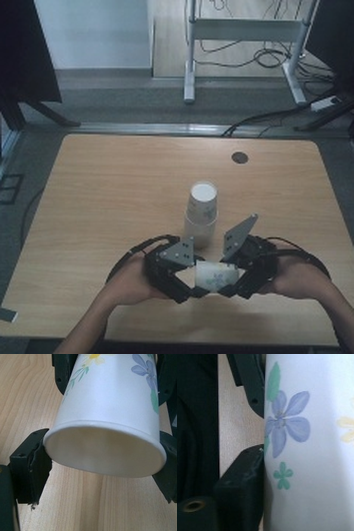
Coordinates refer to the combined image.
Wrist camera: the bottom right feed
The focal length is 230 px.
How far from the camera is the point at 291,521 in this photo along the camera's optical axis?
0.228ft

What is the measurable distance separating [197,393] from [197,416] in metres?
0.028

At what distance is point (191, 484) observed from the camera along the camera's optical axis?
25.3 cm

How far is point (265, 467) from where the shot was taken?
0.270 ft

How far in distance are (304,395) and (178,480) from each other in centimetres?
21.4

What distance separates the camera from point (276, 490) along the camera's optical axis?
7.6 centimetres

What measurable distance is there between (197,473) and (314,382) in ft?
0.710

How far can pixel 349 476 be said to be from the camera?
0.066m

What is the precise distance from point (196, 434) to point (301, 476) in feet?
0.743

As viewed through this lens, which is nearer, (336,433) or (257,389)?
(336,433)

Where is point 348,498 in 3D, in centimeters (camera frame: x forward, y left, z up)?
(6.5, -2.4, -1.7)

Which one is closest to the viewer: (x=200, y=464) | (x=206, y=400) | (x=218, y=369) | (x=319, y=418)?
(x=319, y=418)

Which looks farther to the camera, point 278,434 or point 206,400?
point 206,400

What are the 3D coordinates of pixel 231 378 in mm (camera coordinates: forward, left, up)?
(234, 31, 61)

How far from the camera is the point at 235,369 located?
0.109 metres

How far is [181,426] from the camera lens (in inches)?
10.93

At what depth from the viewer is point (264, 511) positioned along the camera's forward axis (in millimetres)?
81
